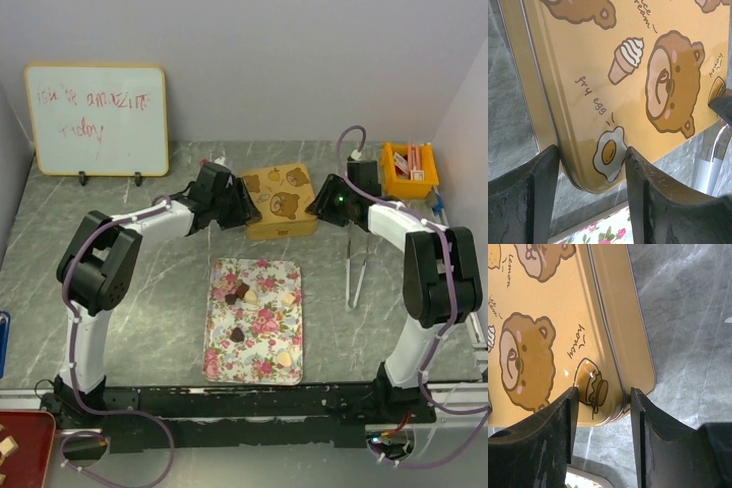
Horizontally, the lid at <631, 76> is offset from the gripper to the right.
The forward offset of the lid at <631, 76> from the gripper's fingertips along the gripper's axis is 35 millimeters.
